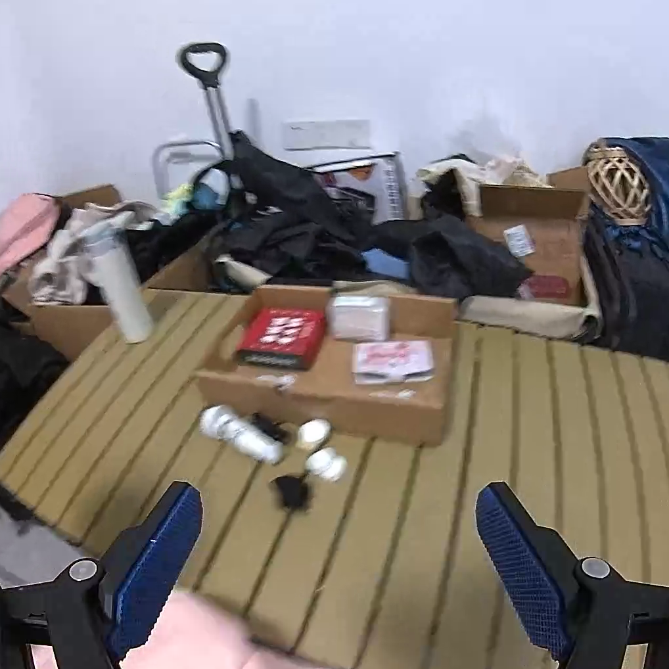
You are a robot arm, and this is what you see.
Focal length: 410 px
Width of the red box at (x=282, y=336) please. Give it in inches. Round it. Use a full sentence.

The red box at (x=282, y=336) measures 5 in across.

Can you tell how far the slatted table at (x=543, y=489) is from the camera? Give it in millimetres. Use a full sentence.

The estimated depth of the slatted table at (x=543, y=489) from the camera is 403 mm.

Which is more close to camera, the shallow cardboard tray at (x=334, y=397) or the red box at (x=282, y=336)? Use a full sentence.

Of the red box at (x=282, y=336) and the shallow cardboard tray at (x=334, y=397), the one nearer the lens is the shallow cardboard tray.

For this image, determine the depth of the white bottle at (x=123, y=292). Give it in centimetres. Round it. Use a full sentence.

The camera sees the white bottle at (x=123, y=292) at a depth of 60 cm.

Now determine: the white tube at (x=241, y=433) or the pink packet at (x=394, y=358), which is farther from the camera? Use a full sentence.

Seen from the camera, of the white tube at (x=241, y=433) and the pink packet at (x=394, y=358) the further one is the pink packet.

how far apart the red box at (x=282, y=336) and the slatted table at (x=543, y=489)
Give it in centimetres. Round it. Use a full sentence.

The distance separating the red box at (x=282, y=336) and the slatted table at (x=543, y=489) is roughly 40 cm.

